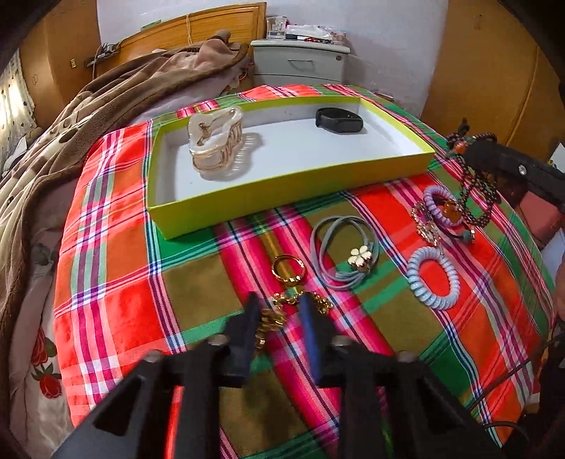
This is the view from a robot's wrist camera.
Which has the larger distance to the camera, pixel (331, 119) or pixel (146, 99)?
pixel (146, 99)

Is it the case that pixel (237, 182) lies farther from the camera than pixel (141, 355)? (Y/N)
Y

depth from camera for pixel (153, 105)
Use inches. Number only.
15

